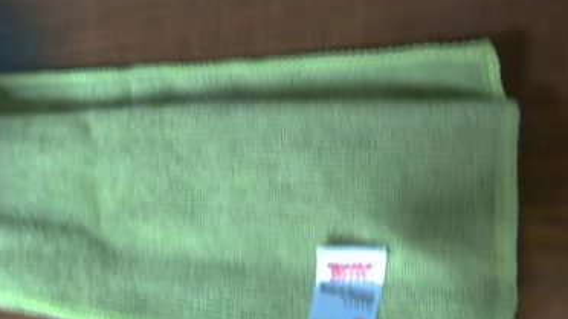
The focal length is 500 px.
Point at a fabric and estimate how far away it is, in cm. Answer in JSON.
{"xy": [118, 200], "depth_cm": 19.5}
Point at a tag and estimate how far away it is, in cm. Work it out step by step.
Position in the image: (351, 266)
Endpoints: (313, 298), (378, 307)
Size in pixels = √((378 − 313)² + (307 − 298)²) = 66 px
Actual size ≈ 2.0 cm
Distance = focal length × actual size ÷ size in pixels = 500 × 2.0 ÷ 66 = 15.2 cm
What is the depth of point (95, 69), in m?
0.235
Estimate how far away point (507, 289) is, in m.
0.137
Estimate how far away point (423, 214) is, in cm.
14.2
